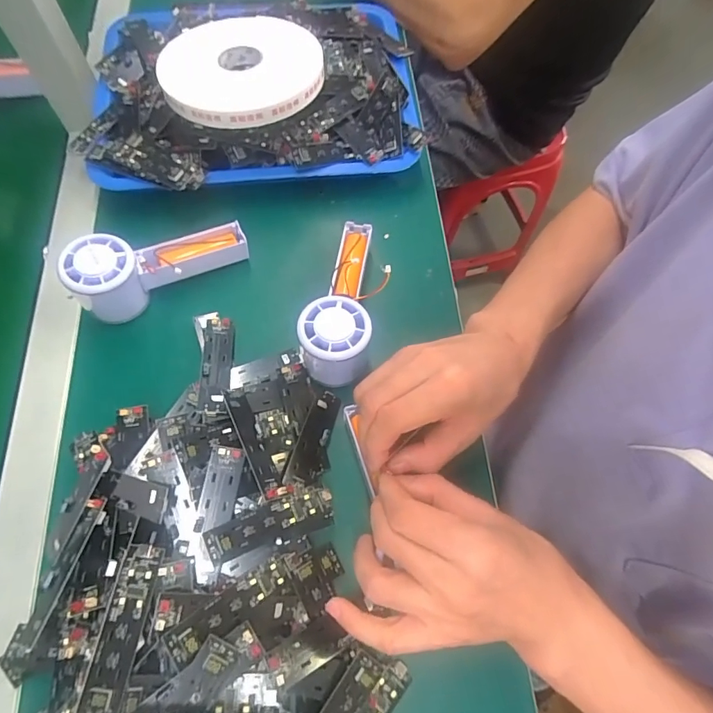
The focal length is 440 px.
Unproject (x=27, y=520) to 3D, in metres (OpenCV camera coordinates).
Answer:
(-0.254, 0.127, 0.339)

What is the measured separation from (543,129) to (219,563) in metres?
0.883

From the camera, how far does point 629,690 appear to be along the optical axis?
24.4cm

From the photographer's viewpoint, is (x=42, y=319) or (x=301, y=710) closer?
(x=301, y=710)

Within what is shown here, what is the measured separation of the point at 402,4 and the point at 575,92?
400mm

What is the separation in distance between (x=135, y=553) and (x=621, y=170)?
0.465m

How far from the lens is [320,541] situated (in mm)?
338

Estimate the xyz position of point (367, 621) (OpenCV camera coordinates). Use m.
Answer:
(0.006, 0.152, 0.253)

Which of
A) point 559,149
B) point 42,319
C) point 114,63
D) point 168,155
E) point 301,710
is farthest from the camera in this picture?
point 559,149

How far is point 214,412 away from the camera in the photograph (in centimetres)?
34.7

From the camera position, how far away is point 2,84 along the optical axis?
48.5cm

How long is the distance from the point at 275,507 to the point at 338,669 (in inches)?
4.47

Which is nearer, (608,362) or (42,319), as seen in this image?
(608,362)

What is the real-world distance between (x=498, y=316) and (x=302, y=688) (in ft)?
0.948

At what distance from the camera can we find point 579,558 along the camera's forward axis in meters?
0.370

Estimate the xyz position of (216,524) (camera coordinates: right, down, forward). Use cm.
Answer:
(-9.7, 11.6, 30.5)

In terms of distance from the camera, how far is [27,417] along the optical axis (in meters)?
0.360

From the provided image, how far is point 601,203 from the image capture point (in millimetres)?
390

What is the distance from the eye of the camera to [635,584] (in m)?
0.342

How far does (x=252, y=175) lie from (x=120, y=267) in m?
0.155

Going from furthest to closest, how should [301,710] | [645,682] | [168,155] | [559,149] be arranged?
[559,149]
[168,155]
[301,710]
[645,682]

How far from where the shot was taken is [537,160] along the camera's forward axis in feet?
3.084
